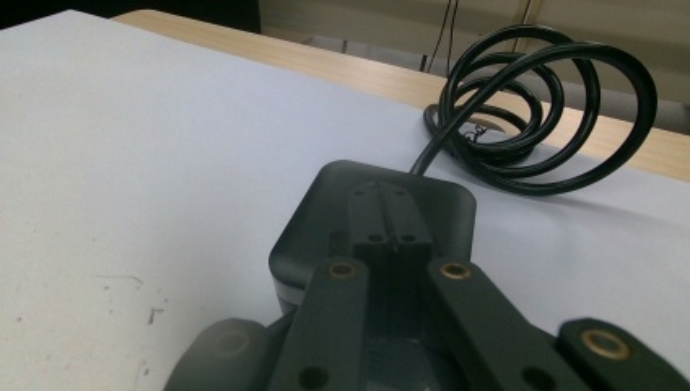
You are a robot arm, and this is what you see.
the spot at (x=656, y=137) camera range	0.284m.
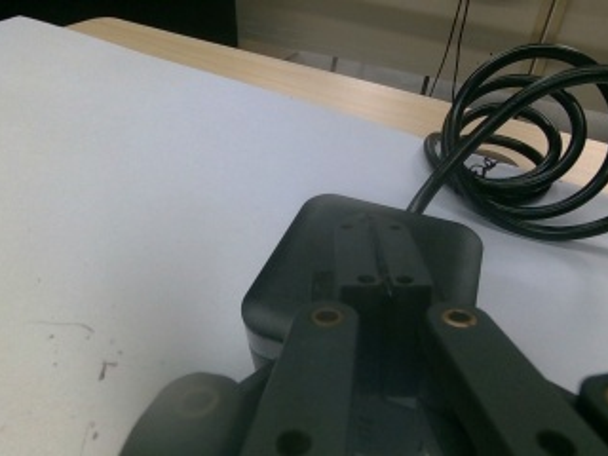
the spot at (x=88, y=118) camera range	0.312m.
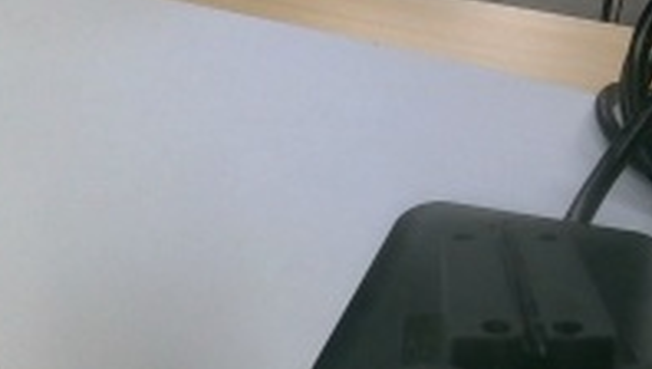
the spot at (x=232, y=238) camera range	0.253m.
